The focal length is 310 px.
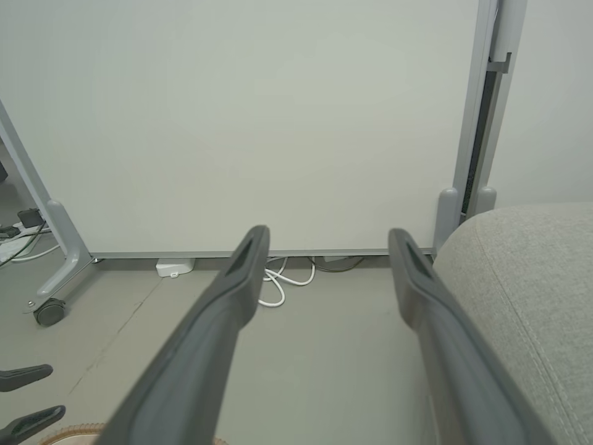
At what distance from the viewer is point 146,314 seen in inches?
29.97

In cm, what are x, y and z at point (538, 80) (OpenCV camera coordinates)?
(43.1, -25.6, 48.1)

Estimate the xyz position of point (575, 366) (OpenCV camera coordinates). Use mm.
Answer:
(185, 97, 175)

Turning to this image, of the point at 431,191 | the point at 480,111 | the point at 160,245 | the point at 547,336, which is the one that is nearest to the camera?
the point at 547,336

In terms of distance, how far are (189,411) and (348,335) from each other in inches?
24.48

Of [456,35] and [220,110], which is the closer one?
[456,35]

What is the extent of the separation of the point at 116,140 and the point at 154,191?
13.0cm

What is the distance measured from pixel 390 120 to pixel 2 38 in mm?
771

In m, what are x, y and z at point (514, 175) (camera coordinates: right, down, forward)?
(0.454, -0.099, 0.579)

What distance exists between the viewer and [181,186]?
2.372 feet

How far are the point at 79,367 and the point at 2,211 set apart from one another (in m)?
1.261

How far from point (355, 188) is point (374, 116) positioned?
15.9 centimetres

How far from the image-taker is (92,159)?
0.722 m

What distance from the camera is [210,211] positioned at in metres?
0.749

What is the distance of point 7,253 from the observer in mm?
1062

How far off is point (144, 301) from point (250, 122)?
1.731 ft

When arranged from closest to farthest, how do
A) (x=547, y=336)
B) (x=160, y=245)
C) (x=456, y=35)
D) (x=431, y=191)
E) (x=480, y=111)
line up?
(x=547, y=336), (x=456, y=35), (x=480, y=111), (x=431, y=191), (x=160, y=245)

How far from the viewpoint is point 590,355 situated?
0.174 metres

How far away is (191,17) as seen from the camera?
53.5 centimetres

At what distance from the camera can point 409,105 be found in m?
0.548

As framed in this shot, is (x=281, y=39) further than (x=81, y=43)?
No

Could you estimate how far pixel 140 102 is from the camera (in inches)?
24.86

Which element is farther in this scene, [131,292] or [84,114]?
[131,292]
